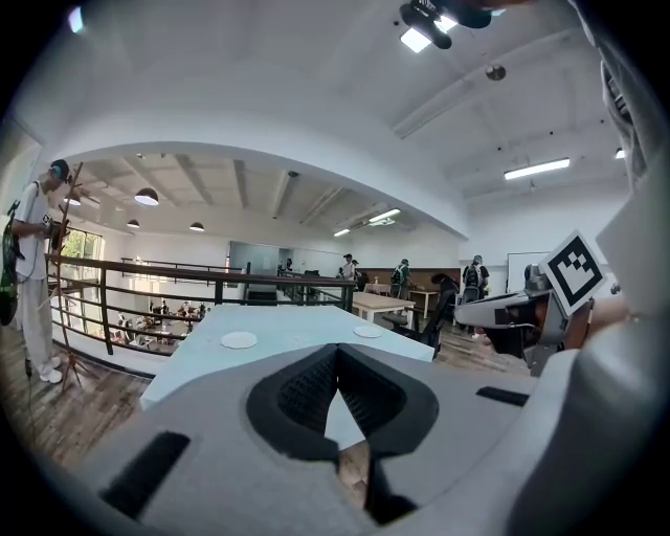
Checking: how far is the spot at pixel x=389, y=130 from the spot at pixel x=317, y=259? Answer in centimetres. The distance is about 505.9 cm.
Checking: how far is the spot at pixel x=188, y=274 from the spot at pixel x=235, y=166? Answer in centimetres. The distance is about 384.9 cm.
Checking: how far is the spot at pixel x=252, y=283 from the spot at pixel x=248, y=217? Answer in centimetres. The distance is about 548.7 cm.
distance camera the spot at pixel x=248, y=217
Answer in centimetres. Estimated at 559.1 cm.
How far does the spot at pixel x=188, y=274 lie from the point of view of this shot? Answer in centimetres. Maybe 100.4 cm.
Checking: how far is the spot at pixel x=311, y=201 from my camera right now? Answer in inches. Around 212.9 in.
